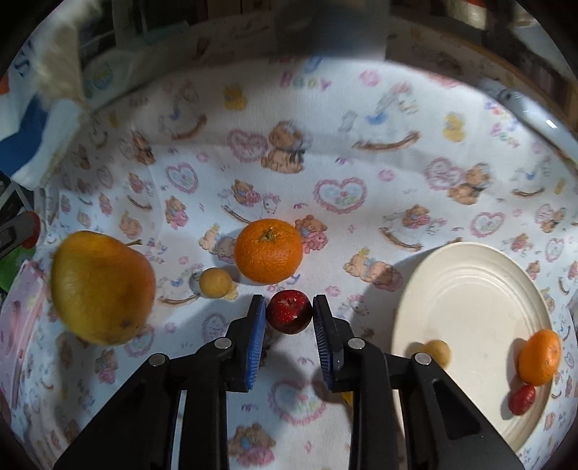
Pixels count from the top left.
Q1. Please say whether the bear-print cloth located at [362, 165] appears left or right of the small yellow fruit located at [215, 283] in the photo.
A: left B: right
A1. B

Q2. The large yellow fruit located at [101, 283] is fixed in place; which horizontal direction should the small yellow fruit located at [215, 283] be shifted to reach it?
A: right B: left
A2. B

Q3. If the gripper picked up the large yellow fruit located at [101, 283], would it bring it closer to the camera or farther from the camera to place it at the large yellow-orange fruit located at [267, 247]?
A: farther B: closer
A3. A

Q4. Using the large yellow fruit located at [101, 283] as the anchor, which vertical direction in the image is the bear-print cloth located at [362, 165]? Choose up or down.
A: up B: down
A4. A

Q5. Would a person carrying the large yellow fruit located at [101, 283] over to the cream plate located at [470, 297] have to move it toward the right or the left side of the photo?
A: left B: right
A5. B

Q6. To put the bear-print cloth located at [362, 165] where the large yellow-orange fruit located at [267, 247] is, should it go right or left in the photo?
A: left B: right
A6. A

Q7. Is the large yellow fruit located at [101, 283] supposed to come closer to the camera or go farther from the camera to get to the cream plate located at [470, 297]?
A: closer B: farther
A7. B

